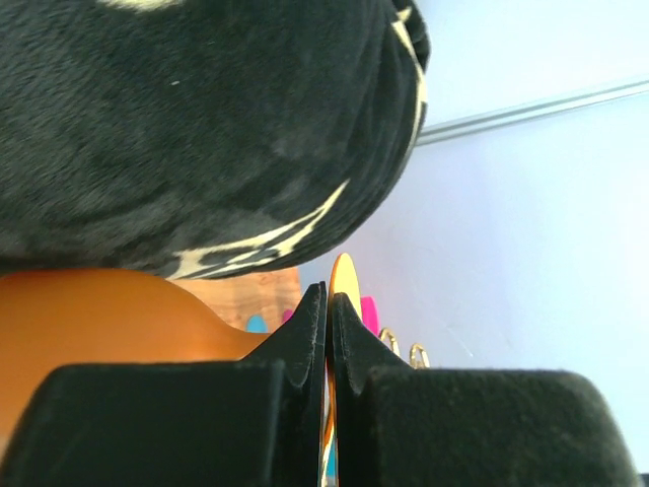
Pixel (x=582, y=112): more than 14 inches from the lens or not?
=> Yep.
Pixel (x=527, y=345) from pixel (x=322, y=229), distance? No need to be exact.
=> ~25 inches.
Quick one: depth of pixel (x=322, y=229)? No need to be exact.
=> ~14 inches.
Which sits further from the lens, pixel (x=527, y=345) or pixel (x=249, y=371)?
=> Pixel (x=527, y=345).
